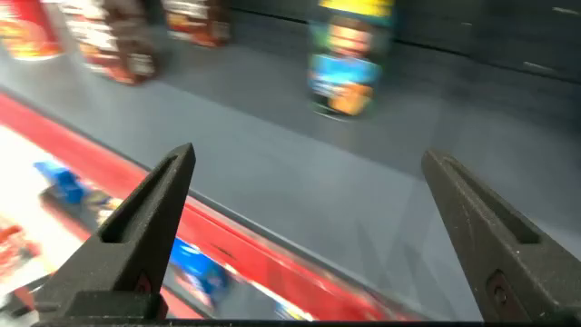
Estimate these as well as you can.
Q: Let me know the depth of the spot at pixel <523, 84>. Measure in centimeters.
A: 36.2 cm or so.
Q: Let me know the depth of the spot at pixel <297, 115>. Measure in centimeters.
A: 37.8 cm or so.
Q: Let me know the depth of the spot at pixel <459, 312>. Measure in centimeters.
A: 21.3 cm or so.
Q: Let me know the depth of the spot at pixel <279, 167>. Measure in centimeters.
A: 31.1 cm or so.
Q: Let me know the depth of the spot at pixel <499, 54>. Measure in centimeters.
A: 35.6 cm or so.
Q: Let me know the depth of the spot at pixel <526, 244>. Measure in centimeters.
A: 7.7 cm or so.
